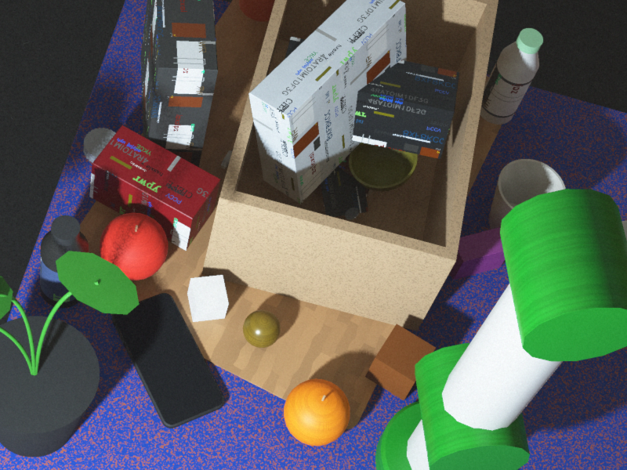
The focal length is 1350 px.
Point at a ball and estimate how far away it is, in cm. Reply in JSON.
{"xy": [261, 328], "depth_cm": 149.6}
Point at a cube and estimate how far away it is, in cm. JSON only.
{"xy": [208, 298], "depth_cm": 150.7}
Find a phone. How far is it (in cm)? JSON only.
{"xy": [168, 361], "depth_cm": 149.1}
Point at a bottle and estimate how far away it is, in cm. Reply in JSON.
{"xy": [511, 77], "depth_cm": 167.2}
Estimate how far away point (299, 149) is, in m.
1.469
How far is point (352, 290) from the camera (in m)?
1.526
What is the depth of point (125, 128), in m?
1.557
